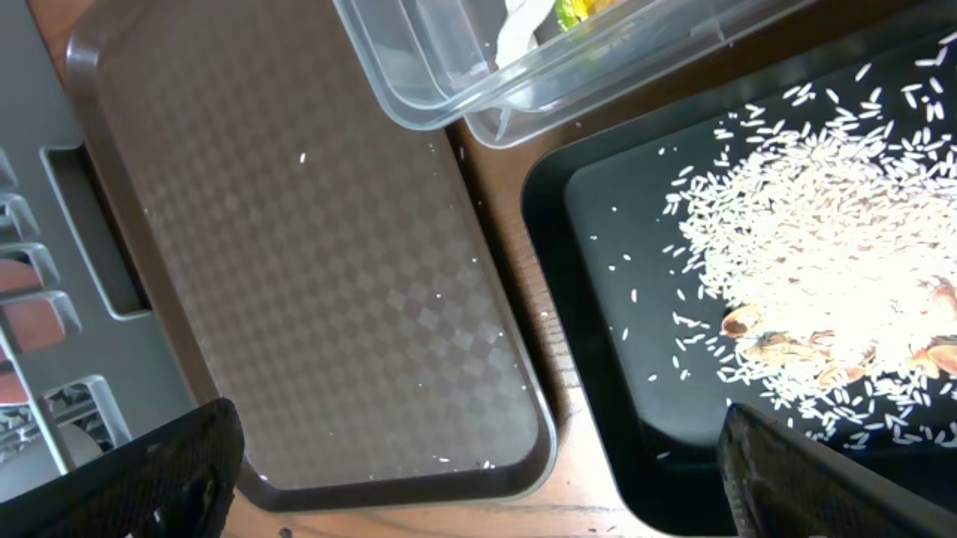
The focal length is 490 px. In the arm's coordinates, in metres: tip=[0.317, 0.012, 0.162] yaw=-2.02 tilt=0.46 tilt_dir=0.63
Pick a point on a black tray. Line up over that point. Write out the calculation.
Black tray: pixel (600, 184)
Where the gripper would land: (608, 272)
Error right in the picture ~ -0.006 m
Error up in the picture ~ 0.044 m
Picture right, in the arm's axes = (cos(yaw), sin(yaw)) = (cos(-2.02), sin(-2.02)) = (-0.434, -0.901)
Picture up, in the arm's axes = (-sin(yaw), cos(yaw)) = (0.901, -0.434)
Move = error right * picture right + error up * picture up = -0.006 * (-0.434, -0.901) + 0.044 * (0.901, -0.434) = (0.042, -0.014) m
Target = tip + move = (0.317, 0.012) + (0.042, -0.014) = (0.359, -0.002) m
Length of the move = sqrt(0.042**2 + (-0.014)**2) = 0.044 m
Lined up before the move (within 0.02 m)? 0.044 >= 0.02, so no
